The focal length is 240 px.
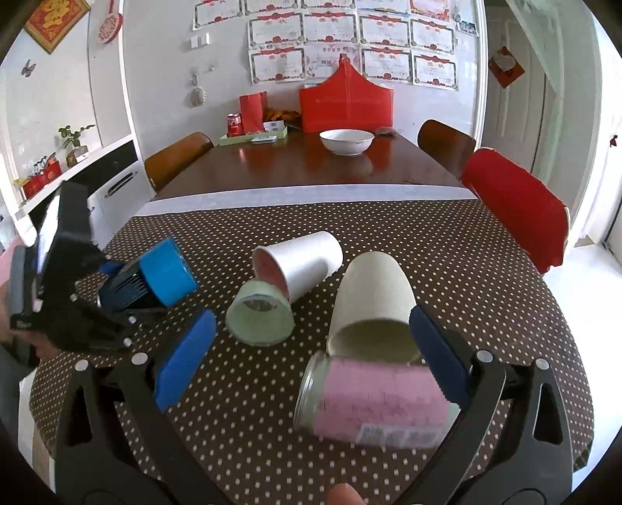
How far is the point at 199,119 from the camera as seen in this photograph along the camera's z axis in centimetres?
109.5

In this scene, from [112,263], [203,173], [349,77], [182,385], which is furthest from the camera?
[349,77]

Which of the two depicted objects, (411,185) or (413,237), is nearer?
(413,237)

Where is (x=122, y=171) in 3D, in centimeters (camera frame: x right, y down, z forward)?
(-110.5, -42.6, 103.2)

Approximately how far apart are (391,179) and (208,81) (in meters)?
1.113

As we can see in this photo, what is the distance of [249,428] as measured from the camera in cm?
15.7

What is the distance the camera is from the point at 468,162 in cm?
61.2

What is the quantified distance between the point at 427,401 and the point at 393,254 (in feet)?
0.740

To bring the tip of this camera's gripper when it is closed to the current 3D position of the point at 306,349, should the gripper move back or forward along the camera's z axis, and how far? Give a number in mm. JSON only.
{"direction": "forward", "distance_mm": 93}

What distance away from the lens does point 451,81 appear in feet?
2.960

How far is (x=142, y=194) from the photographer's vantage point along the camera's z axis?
1.232 m

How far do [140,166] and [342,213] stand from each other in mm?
1457

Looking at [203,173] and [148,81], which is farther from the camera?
[148,81]

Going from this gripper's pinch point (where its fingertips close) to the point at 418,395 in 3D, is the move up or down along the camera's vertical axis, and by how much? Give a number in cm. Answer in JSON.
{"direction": "down", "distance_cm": 6.4}

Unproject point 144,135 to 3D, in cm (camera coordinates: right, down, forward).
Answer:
(-103.8, -67.9, 111.8)

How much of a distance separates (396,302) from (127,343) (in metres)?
0.227

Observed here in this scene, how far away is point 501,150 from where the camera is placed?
1.566 meters

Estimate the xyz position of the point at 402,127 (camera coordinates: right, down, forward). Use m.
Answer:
(0.490, -0.624, 1.103)

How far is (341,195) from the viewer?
463 mm

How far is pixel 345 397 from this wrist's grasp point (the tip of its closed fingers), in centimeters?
6.6

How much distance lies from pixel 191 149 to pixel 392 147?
79.1 cm

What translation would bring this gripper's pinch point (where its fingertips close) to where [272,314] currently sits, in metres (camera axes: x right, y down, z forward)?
(-0.038, 0.032, 0.093)

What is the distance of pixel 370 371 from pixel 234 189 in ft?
1.607

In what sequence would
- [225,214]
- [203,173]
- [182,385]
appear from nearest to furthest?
1. [182,385]
2. [225,214]
3. [203,173]

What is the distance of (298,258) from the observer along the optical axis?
0.801ft

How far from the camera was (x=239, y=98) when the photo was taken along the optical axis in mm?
938

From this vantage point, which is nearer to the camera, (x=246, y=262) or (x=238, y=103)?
(x=246, y=262)
